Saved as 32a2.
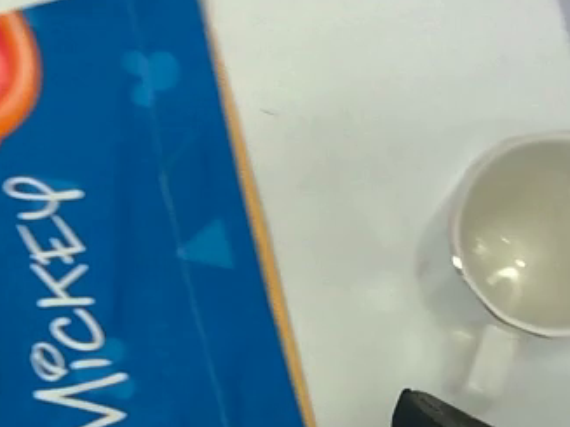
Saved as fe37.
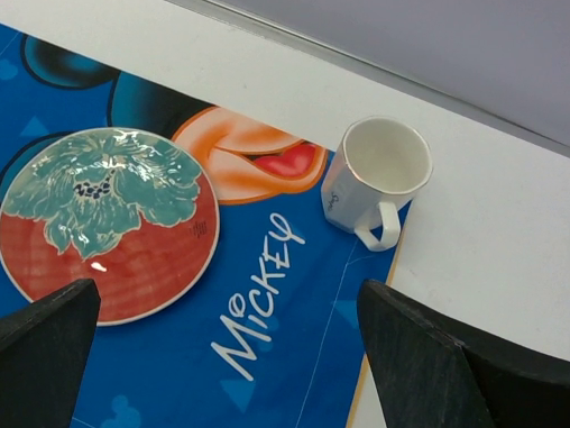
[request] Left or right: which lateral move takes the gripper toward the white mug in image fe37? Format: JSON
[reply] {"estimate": "right"}
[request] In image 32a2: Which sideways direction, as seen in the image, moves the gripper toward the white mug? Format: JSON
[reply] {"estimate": "right"}
